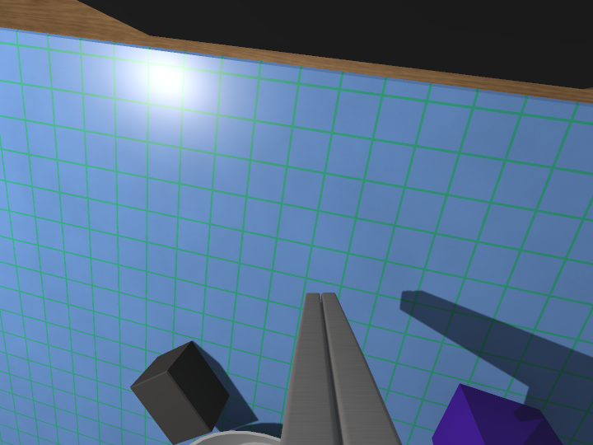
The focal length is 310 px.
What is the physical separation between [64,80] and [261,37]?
68.1cm

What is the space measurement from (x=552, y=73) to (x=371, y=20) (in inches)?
18.60

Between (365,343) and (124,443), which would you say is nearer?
(365,343)

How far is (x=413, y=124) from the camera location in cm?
18.3

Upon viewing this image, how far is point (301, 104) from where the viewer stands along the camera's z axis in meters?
0.19

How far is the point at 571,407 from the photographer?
211 mm

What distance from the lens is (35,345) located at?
0.970ft

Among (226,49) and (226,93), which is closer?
(226,93)

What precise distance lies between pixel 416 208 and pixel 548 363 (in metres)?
0.14

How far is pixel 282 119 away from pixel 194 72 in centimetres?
6.4

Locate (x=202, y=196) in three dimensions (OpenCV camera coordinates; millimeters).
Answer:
(-68, -19, 222)

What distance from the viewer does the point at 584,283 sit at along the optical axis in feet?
0.62

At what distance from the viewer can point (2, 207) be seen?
0.849 feet

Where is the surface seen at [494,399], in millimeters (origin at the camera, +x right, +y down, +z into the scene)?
(138, 123, 215)

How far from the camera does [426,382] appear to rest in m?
0.23

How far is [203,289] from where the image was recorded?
24.2 cm

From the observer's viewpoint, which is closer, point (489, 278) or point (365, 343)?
point (489, 278)
